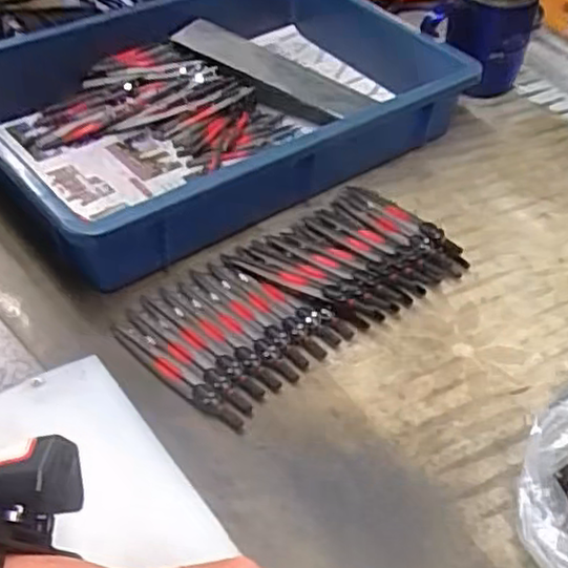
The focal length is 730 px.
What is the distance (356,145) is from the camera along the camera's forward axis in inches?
25.34

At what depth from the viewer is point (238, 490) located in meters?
0.452

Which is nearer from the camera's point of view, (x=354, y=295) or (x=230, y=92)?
(x=354, y=295)

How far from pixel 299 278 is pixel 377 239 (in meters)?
0.080

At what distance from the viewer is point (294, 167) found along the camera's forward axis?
605 millimetres

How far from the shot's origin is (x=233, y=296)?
22.33 inches

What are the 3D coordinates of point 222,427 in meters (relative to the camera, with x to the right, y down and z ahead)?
(-0.041, 0.096, 0.487)

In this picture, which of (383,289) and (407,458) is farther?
(383,289)

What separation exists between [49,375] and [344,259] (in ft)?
0.776

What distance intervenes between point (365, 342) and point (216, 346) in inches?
4.39

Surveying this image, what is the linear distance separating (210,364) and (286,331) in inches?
2.47

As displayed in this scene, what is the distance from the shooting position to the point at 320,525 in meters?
0.434

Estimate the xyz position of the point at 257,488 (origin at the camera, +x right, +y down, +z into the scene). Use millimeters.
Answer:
(-16, 128, 453)

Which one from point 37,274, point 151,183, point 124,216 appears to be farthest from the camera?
point 151,183

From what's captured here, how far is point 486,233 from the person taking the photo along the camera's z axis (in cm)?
64.0

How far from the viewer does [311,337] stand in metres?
0.539

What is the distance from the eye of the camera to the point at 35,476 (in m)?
0.307

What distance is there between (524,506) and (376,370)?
149mm

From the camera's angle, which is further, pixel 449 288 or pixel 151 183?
pixel 151 183

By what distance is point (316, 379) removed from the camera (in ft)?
1.711

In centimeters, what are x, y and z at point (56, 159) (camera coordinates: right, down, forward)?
(-20.7, -11.3, 68.8)

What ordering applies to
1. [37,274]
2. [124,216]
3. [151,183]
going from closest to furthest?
[124,216] → [37,274] → [151,183]

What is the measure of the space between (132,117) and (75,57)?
0.097 metres
